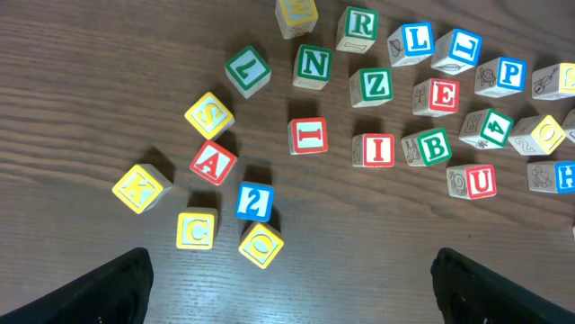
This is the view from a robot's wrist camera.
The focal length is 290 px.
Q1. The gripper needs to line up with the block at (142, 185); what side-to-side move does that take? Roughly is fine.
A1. 121 mm to the left

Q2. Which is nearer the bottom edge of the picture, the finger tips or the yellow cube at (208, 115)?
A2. the finger tips

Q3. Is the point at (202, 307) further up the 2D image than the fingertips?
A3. no

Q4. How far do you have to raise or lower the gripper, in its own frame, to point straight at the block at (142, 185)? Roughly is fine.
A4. 51 mm down

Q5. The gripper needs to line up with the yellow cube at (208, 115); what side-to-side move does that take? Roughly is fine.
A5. 68 mm to the left

